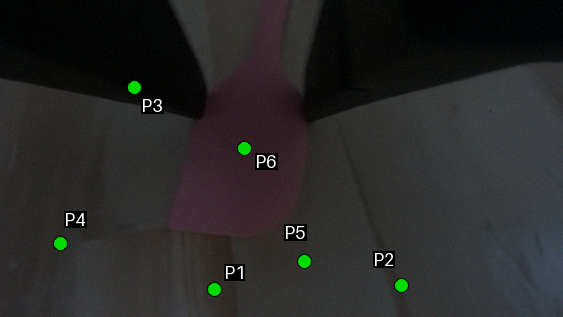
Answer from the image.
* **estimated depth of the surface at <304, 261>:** 7 centimetres
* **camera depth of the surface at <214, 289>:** 7 centimetres
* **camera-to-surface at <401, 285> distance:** 7 centimetres
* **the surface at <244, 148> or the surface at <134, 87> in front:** the surface at <134, 87>
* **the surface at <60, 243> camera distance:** 7 centimetres
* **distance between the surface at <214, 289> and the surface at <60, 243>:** 4 centimetres
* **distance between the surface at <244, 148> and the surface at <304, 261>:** 4 centimetres
